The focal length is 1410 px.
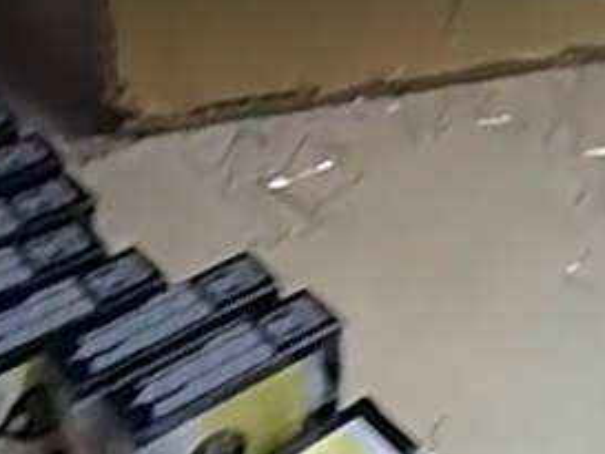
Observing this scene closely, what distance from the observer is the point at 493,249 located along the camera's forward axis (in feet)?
1.667

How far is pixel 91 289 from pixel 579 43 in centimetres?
25.7

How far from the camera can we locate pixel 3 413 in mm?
413

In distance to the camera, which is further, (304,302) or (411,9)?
(411,9)

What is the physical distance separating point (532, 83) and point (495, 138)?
3.8 centimetres

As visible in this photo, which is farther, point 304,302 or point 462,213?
point 462,213

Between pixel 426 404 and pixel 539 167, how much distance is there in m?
0.127

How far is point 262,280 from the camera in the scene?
423mm

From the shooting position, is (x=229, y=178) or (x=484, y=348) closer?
(x=484, y=348)

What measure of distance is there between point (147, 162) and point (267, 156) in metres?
0.045

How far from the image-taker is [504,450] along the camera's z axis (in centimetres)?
44.4

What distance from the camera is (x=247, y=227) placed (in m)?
0.517

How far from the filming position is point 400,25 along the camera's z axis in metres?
0.592

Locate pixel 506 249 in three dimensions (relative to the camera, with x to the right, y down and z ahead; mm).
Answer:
(74, 8, 509)

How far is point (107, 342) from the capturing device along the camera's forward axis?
0.406 m

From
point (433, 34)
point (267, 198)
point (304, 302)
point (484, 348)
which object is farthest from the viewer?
point (433, 34)

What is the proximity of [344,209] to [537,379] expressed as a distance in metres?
0.102

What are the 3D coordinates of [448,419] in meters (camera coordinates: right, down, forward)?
(0.047, 0.062, 0.450)

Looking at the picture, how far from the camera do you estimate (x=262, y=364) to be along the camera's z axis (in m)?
0.403

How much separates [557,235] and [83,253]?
17.9cm

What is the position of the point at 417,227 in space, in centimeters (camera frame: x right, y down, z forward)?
(4.2, 0.0, 51.3)

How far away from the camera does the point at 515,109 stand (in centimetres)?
55.3

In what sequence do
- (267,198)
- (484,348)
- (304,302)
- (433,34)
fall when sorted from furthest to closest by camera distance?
1. (433,34)
2. (267,198)
3. (484,348)
4. (304,302)
